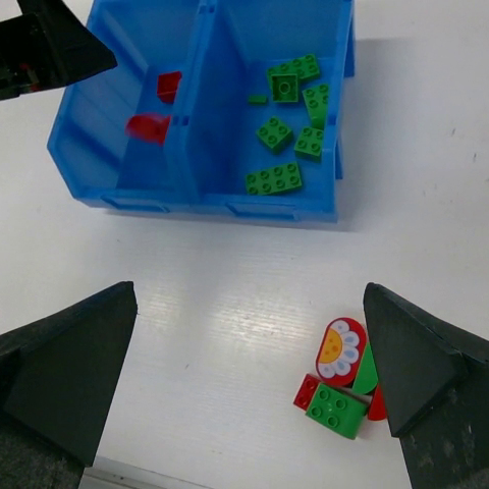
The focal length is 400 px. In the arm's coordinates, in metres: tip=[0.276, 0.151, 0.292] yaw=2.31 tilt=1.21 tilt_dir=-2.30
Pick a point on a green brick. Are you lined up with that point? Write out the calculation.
Green brick: pixel (334, 410)
Spot straight below the gripper: (329, 342)
Offset right in the image ≈ 0.001 m
Offset up in the image ≈ -0.058 m
Image right, in the arm's axes = (cos(yaw), sin(yaw)) = (cos(2.31), sin(2.31)) = (-0.674, 0.739)
Image up, in the arm's axes = (-sin(yaw), cos(yaw)) = (-0.739, -0.674)
Move = offset right × image right + offset up × image up = 0.001 × (-0.674, 0.739) + (-0.058) × (-0.739, -0.674) = (0.042, 0.040) m
Target = tip + move = (0.276, 0.151) + (0.042, 0.040) = (0.318, 0.191) m
Distance to move = √(0.042² + 0.040²) = 0.058 m
Lined up (within 0.02 m)? 0.058 ≥ 0.02, so no
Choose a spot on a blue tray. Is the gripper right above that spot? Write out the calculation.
Blue tray: pixel (224, 43)
Spot straight below the gripper: (329, 342)
Offset right in the image ≈ -0.093 m
Offset up in the image ≈ 0.322 m
Image right, in the arm's axes = (cos(yaw), sin(yaw)) = (cos(2.31), sin(2.31)) = (-0.674, 0.739)
Image up, in the arm's axes = (-sin(yaw), cos(yaw)) = (-0.739, -0.674)
Move = offset right × image right + offset up × image up = -0.093 × (-0.674, 0.739) + 0.322 × (-0.739, -0.674) = (-0.175, -0.286) m
Target = tip + move = (0.276, 0.151) + (-0.175, -0.286) = (0.101, -0.135) m
Distance to move = √((-0.175)² + (-0.286)²) = 0.335 m
Lined up (within 0.02 m)? 0.335 ≥ 0.02, so no
